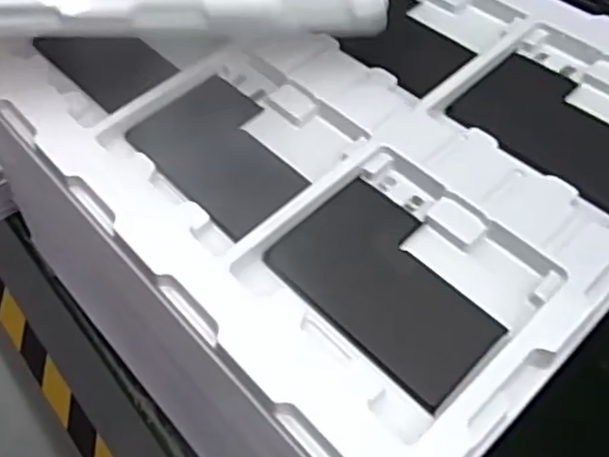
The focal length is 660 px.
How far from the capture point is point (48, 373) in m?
1.194

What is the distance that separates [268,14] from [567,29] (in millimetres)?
170

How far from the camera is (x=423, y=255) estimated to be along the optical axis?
0.985ft

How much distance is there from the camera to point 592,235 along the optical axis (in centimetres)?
30.0

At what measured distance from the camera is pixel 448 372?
0.272 metres

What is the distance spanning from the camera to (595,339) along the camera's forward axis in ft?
1.604

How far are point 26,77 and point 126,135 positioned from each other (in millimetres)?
68

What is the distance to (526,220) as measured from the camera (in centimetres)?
30.3

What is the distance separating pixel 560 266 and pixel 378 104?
0.108 m

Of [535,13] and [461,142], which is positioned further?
[535,13]

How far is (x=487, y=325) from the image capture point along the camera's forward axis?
0.934ft

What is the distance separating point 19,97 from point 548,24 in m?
0.287

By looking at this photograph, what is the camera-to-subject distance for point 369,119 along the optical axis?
1.075 ft

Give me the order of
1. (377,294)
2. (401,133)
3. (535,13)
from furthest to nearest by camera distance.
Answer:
1. (535,13)
2. (401,133)
3. (377,294)

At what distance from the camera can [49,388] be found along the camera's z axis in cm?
118.8

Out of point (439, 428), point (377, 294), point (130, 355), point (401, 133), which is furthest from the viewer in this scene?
point (130, 355)

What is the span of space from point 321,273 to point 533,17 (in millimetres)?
201

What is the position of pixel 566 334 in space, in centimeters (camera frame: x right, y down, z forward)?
(9.4, 3.7, 27.5)

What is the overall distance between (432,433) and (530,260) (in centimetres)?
9.0

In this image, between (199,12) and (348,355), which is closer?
(348,355)

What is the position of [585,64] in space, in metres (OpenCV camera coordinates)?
(0.144, -0.088, 0.368)

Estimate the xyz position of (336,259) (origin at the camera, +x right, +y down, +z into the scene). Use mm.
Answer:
(12, 12, 294)

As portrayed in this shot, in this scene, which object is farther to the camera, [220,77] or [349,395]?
[220,77]
